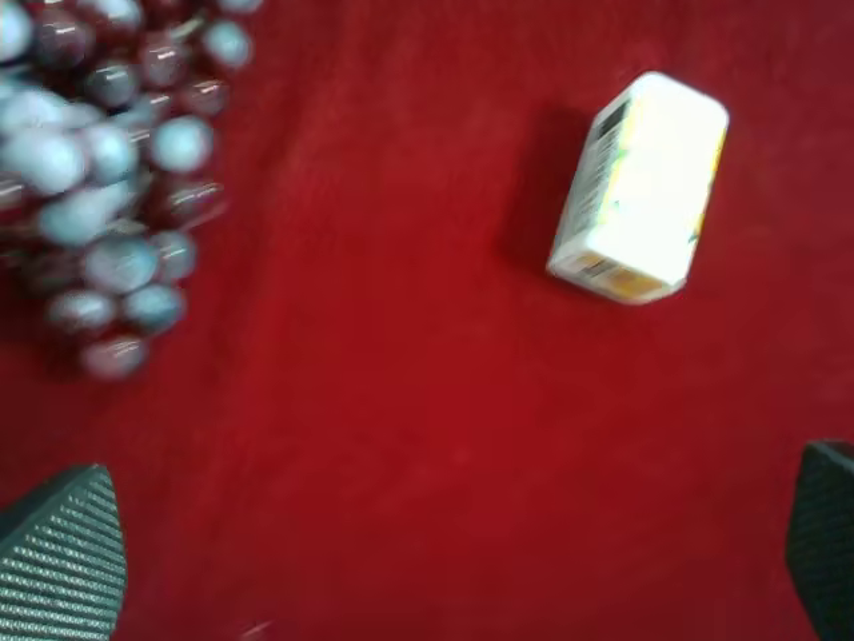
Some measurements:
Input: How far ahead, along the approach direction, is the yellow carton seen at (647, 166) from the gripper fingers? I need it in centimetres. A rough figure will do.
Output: 21 centimetres
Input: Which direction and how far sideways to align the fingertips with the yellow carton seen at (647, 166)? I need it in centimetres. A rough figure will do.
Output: 8 centimetres right
